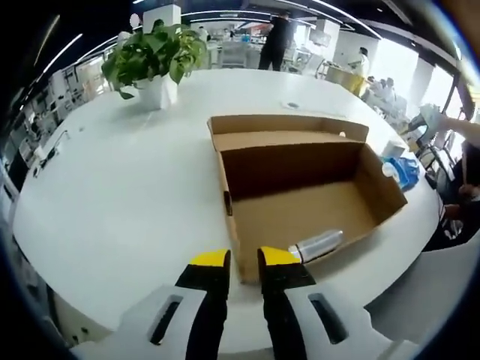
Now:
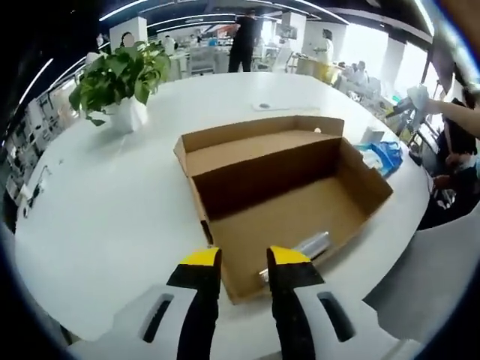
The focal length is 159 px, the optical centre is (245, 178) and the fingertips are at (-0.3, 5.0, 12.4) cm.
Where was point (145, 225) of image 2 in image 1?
[163, 198]
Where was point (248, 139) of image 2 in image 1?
[276, 131]
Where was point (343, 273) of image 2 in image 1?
[349, 276]
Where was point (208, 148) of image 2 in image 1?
[236, 133]
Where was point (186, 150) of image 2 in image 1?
[213, 131]
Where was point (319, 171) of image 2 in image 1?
[338, 173]
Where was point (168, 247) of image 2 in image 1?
[185, 226]
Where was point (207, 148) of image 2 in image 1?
[234, 133]
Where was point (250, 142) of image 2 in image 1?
[278, 133]
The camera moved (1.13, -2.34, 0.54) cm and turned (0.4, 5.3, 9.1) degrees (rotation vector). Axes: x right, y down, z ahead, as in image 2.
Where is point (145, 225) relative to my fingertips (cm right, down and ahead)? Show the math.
Match in image 1: (163, 198)
Lens distortion: too large to triangulate
Depth ~ 23.0 cm
Right of the camera ~ -17.7 cm
Down from the camera ~ 8.2 cm
From the fingertips = (right, down, depth) - fingertips = (-17.7, 8.2, 23.0) - (-0.3, 5.0, 12.4) = (-17.4, 3.2, 10.6) cm
Between the fingers? no
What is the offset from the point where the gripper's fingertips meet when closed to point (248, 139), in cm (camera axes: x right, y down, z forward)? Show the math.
Match in image 1: (276, 131)
Lens distortion: small
With the camera's turn undone = (276, 131) rotated by (-0.4, -5.3, -9.1) degrees = (253, 130)
Parallax in y = 130 - 139 = -9 px, too small to triangulate
Depth ~ 34.0 cm
Right of the camera ~ 0.6 cm
Down from the camera ~ -8.5 cm
From the fingertips = (right, down, depth) - fingertips = (0.6, -8.5, 34.0) - (-0.3, 5.0, 12.4) = (0.9, -13.5, 21.6) cm
Between the fingers? no
